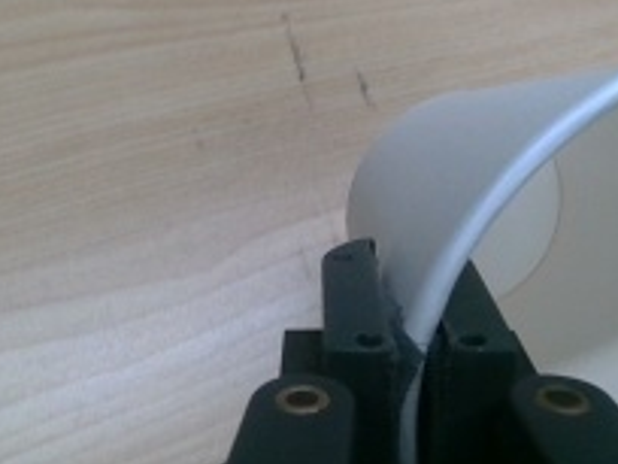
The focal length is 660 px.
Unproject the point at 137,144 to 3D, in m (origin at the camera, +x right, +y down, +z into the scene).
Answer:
(-0.060, -0.031, 0.233)

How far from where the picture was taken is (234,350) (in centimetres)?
21.2

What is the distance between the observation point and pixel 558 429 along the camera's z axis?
0.215 feet

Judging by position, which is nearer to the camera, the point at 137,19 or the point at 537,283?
the point at 537,283

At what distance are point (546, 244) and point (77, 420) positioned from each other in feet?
0.51

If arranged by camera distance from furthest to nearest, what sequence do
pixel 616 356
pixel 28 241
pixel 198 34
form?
pixel 198 34 → pixel 28 241 → pixel 616 356

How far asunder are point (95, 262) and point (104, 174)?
0.104 feet

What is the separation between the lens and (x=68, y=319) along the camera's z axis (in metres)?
0.21

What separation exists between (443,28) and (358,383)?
206 mm

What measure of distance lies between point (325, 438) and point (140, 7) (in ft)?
0.73

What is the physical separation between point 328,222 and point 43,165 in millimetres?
101

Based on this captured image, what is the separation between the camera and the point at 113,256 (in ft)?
0.72

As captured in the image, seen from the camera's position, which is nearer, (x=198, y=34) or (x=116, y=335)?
(x=116, y=335)

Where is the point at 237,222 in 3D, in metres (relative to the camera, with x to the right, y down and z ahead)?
(-0.024, -0.003, 0.226)

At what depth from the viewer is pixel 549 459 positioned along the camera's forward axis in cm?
6.1

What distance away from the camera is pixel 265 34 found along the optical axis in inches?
9.84

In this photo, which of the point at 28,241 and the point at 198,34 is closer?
the point at 28,241

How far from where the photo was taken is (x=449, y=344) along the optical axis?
0.08 meters

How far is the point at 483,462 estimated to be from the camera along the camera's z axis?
0.258 ft

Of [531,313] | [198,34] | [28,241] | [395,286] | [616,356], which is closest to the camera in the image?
[395,286]

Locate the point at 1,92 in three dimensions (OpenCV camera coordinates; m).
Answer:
(-0.110, -0.050, 0.238)

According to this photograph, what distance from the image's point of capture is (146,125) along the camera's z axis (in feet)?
0.77
